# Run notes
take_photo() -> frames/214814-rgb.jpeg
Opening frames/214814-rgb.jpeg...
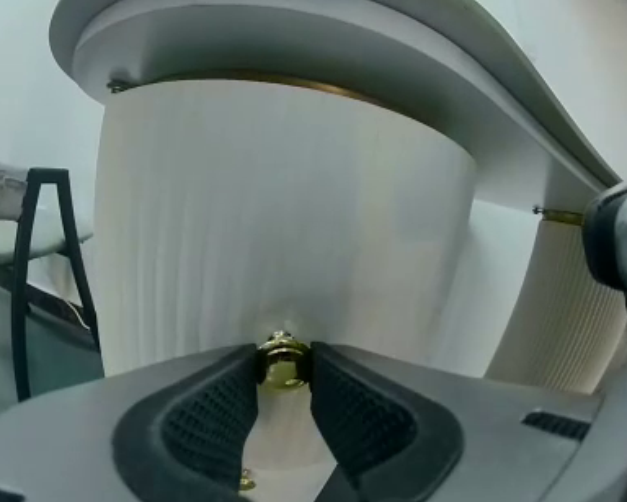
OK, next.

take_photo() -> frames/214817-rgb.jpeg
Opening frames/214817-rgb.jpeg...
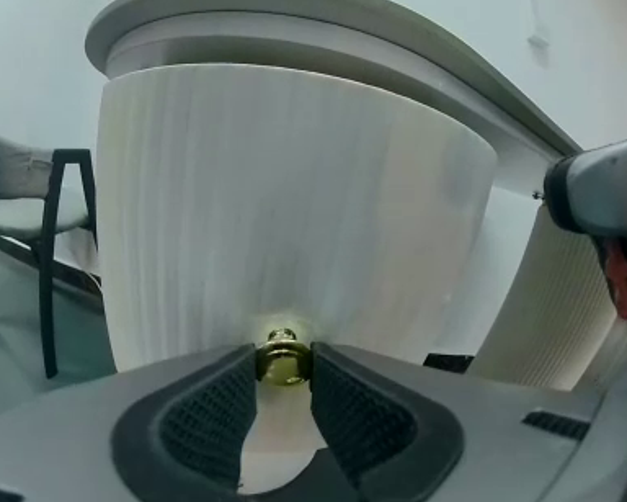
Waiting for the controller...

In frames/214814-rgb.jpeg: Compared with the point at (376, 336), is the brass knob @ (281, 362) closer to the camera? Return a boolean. True
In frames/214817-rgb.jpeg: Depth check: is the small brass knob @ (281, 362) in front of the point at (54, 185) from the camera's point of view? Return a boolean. True
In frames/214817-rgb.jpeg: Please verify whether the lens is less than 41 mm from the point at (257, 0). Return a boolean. False
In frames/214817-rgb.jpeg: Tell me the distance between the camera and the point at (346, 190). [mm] About 101 mm.
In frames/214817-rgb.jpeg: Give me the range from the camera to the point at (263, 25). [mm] 100 mm from the camera.
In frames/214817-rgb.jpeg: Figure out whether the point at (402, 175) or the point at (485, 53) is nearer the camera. The point at (402, 175).
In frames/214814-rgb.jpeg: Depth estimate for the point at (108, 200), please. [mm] Roughly 106 mm from the viewpoint.
